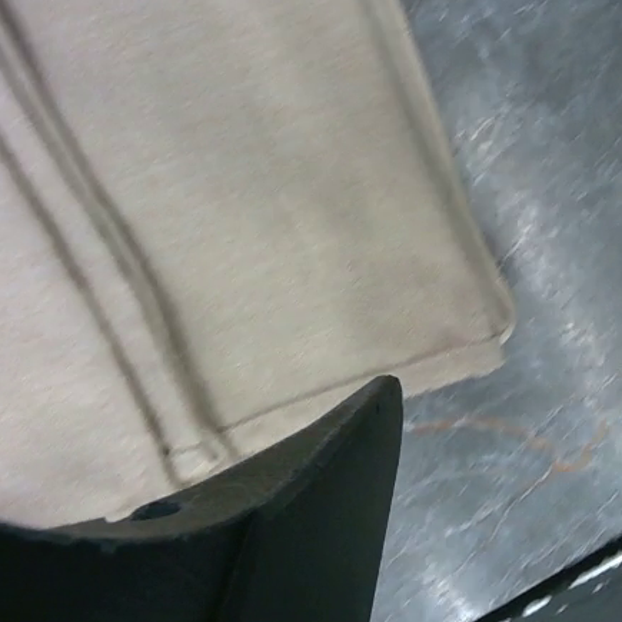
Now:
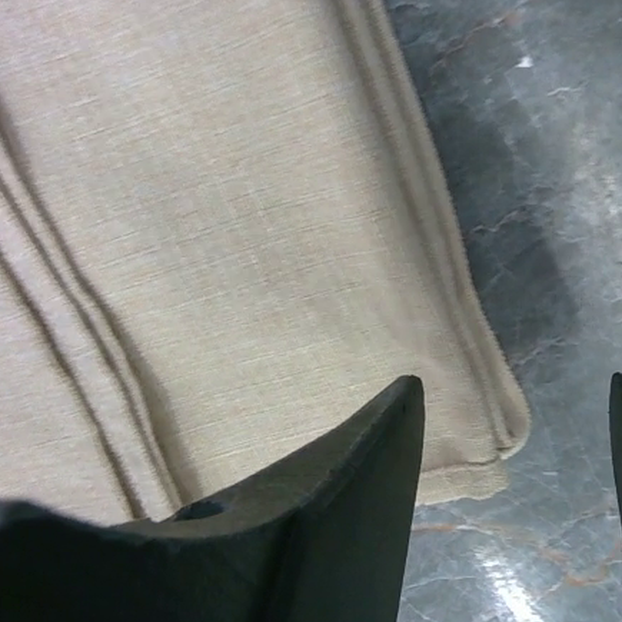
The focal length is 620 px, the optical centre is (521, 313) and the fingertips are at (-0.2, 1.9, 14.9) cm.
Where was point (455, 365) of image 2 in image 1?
[453, 253]
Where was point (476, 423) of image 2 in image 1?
[473, 307]
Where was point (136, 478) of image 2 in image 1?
[152, 387]
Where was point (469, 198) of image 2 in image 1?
[452, 106]
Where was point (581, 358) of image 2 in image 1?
[556, 249]
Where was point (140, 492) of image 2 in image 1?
[156, 402]
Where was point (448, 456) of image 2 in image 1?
[450, 341]
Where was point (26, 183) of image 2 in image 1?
[42, 92]
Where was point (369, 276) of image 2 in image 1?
[371, 175]
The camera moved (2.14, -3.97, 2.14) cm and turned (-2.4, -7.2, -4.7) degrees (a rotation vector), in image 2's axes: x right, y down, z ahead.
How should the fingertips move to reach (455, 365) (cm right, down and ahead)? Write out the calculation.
In image 1: (453, 253)
Lens distortion: small
With the camera's turn undone = (453, 253) rotated by (2.4, 7.2, 4.7) degrees = (537, 225)
Shift in y = 225 - 365 = -140 px
Pixels from centre = 225 - 313 = -88 px
Depth = (focal length × move down - pixels from centre × move ahead) / shift = (620 × (-3.97) - (-88) × 2.14) / (-140) = (-2461.4 - (-188.32)) / (-140) = -2273.08 / (-140) = 16.2 cm
Right of the camera = (x - centre x) × depth / focal length = (455 - 521) × 16.2 / 620 = -1.7 cm
Down from the camera = (y - centre y) × depth / focal length = (365 - 313) × 16.2 / 620 = 1.4 cm
Offset = (right, down, depth) - fingertips = (-1.7, 1.4, 16.2) - (-0.2, 1.9, 14.9) = (-1.5, -0.5, 1.3) cm
Between the fingers? maybe
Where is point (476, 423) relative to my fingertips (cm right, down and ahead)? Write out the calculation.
In image 1: (473, 307)
Lens distortion: small
With the camera's turn undone = (473, 307) rotated by (2.4, 7.2, 4.7) degrees = (553, 280)
Shift in y = 280 - 423 = -143 px
Pixels from centre = 280 - 313 = -33 px
Depth = (focal length × move down - pixels from centre × move ahead) / shift = (620 × (-3.97) - (-33) × 2.14) / (-143) = (-2461.4 - (-70.62)) / (-143) = -2390.78 / (-143) = 16.7 cm
Right of the camera = (x - centre x) × depth / focal length = (476 - 521) × 16.7 / 620 = -1.2 cm
Down from the camera = (y - centre y) × depth / focal length = (423 - 313) × 16.7 / 620 = 3.0 cm
Offset = (right, down, depth) - fingertips = (-1.2, 3.0, 16.7) - (-0.2, 1.9, 14.9) = (-1.0, 1.1, 1.8) cm
Between the fingers? no
